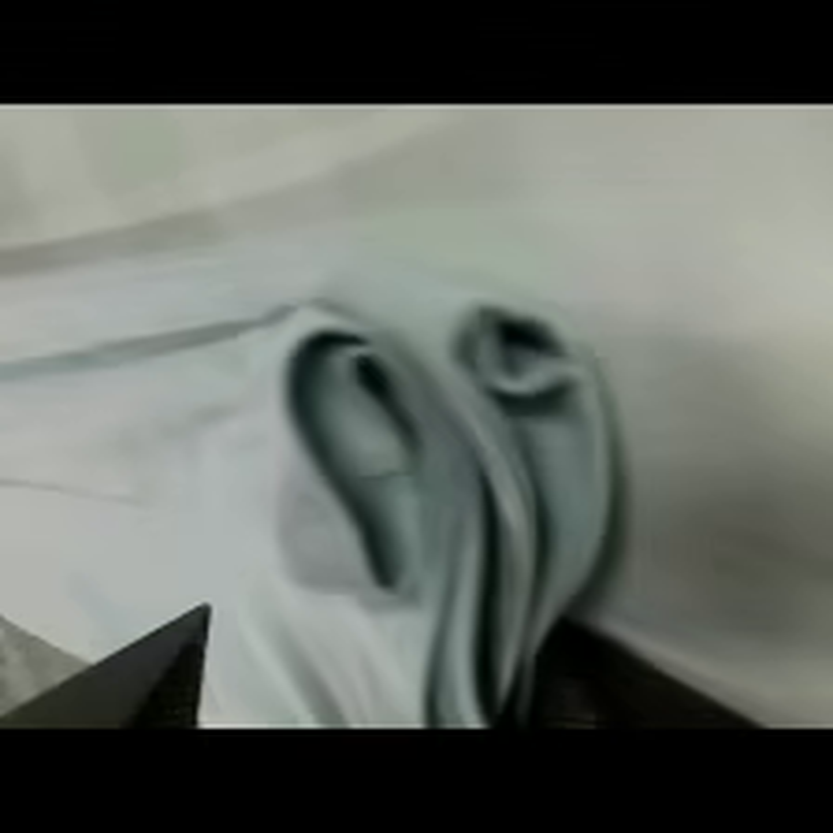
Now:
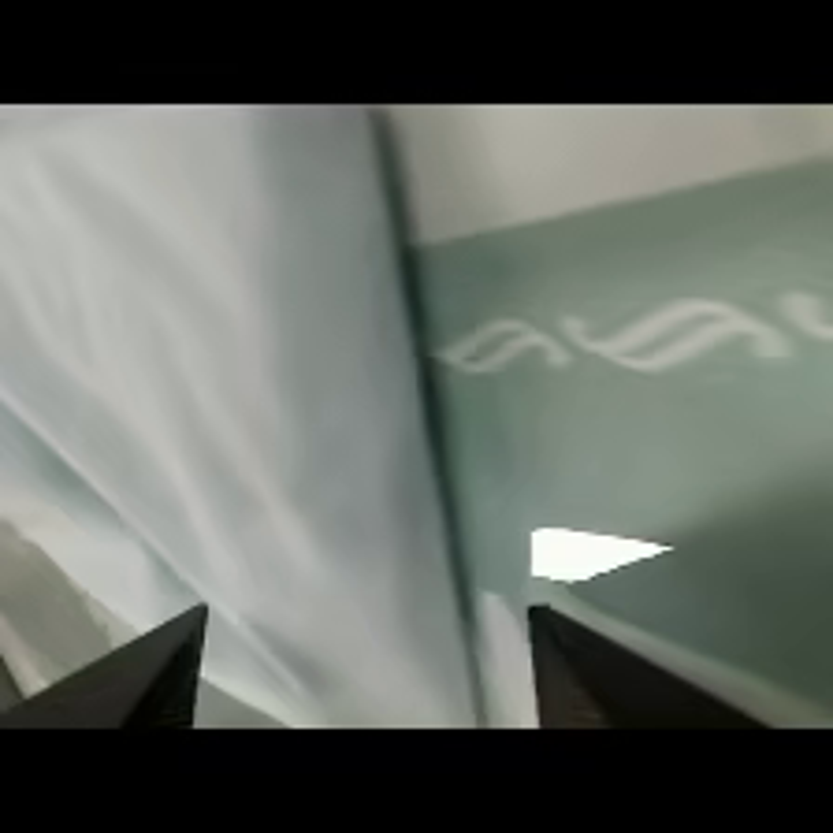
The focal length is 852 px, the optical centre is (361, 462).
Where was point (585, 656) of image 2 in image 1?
on the gripper
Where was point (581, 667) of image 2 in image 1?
on the gripper
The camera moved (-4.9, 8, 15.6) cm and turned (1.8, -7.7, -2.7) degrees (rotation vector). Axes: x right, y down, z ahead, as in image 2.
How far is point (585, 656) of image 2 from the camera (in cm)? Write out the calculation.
In image 1: it moves with the camera, so can't triangulate
Depth by eye ≈ 16.4 cm
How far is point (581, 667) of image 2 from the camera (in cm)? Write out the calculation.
In image 1: it moves with the camera, so can't triangulate
Depth by eye ≈ 16.3 cm
